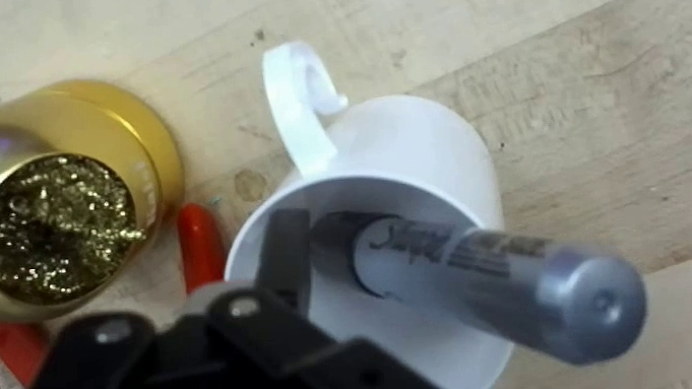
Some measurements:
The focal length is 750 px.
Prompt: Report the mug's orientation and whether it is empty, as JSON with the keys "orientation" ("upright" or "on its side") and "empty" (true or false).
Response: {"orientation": "on its side", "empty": false}

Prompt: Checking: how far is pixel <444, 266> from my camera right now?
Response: 0.157 meters

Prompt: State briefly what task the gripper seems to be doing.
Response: Putting a marker in or taking it out of a mug

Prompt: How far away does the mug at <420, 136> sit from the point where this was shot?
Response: 0.206 meters

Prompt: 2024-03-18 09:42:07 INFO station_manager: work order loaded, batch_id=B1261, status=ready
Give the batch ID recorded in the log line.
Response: B1261

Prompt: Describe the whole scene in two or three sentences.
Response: A white mug lies on a light wooden surface with a thick grey marker sticking out of its opening. To the left is a gold container filled with shiny, curly gold metal shavings, with red objects near it. Dark, blurry gripper parts reach in from the bottom edge.

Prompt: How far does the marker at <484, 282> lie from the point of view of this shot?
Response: 0.141 meters

